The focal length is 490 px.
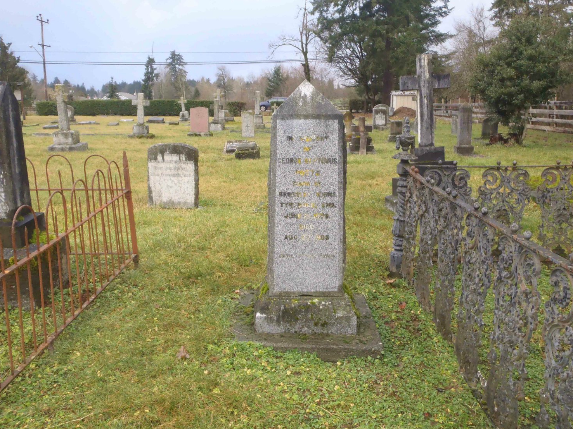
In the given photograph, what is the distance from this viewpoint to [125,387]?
10.7ft

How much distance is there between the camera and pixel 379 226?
7434 mm

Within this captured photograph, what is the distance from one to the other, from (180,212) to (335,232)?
15.7 feet

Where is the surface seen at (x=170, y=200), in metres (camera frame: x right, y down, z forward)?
(-2.03, -0.25, 8.63)

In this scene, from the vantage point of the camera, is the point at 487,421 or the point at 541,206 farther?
the point at 541,206

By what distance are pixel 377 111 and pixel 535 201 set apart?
68.4 ft

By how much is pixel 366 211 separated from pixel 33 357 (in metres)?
5.81

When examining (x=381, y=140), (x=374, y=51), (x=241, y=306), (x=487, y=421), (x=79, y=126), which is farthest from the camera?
(x=374, y=51)

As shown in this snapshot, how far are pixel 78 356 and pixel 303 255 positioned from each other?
187 cm

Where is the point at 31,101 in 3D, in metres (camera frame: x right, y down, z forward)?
(-23.38, -10.38, 45.26)

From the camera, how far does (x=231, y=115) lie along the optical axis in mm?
39416

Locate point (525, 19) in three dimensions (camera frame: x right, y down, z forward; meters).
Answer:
(9.53, -7.77, 19.34)

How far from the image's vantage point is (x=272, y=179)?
3.83 metres

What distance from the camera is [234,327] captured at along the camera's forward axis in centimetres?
411

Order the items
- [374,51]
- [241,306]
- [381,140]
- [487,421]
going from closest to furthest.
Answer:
[487,421] < [241,306] < [381,140] < [374,51]

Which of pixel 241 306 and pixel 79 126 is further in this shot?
pixel 79 126

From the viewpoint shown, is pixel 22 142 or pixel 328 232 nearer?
pixel 328 232

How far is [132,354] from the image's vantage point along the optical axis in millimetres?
3736

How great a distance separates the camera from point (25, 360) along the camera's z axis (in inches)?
138

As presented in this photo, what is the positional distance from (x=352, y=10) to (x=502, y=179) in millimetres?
32307

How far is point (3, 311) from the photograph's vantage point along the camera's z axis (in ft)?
15.0

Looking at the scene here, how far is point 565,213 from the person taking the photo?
577 centimetres

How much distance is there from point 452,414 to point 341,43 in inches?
1415
